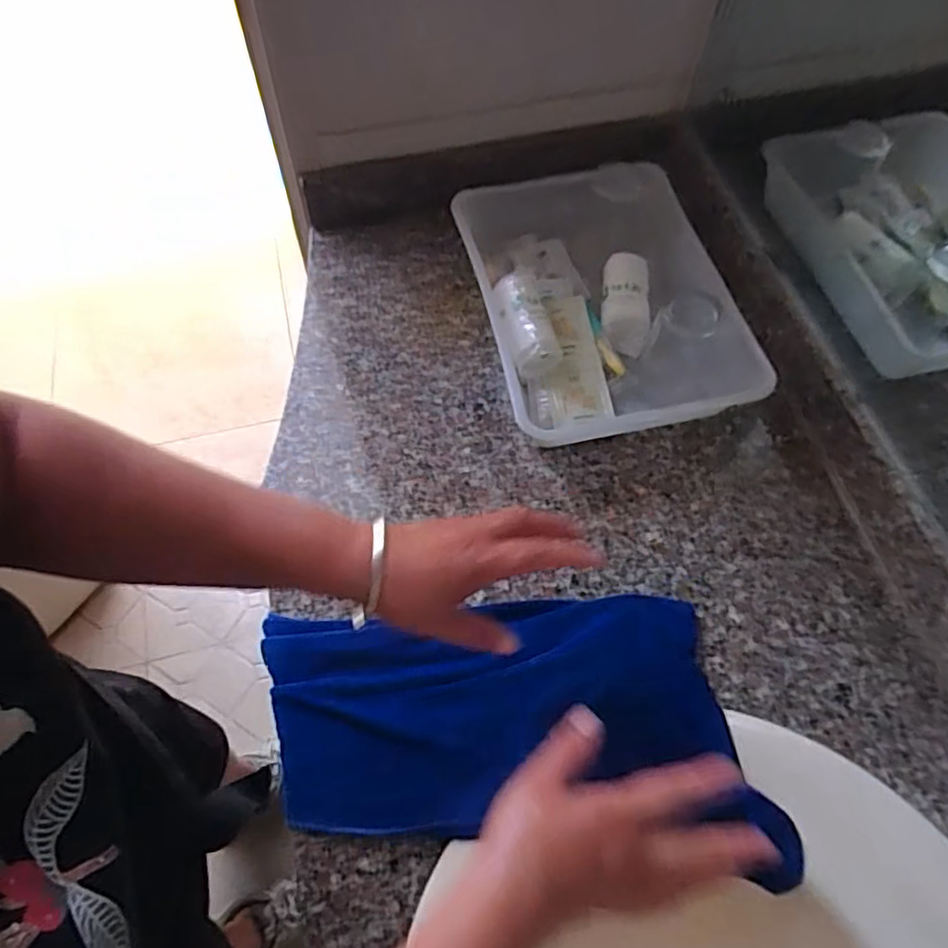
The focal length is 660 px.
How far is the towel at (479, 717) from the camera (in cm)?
49.1
